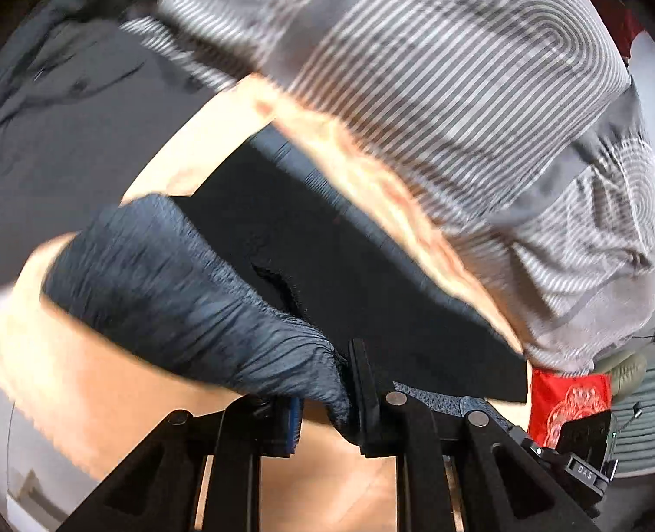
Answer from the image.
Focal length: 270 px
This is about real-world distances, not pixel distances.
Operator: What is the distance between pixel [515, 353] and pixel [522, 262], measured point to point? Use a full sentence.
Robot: The actual distance between pixel [515, 353] and pixel [522, 262] is close to 11.2 inches.
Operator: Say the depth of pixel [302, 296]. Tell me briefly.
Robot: The distance between the lens and pixel [302, 296] is 9.9 inches.
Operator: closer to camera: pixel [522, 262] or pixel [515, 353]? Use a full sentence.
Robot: From the camera's viewpoint, the closer of pixel [522, 262] and pixel [515, 353] is pixel [522, 262].
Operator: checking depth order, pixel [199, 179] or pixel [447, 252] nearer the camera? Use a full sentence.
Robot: Comparing pixel [199, 179] and pixel [447, 252], the smaller distance from the camera belongs to pixel [199, 179].
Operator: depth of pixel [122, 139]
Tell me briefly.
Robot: The z-distance from the camera to pixel [122, 139] is 7.2 inches.
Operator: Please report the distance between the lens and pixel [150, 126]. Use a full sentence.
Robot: Relative to the camera, pixel [150, 126] sits at a depth of 8.1 inches.
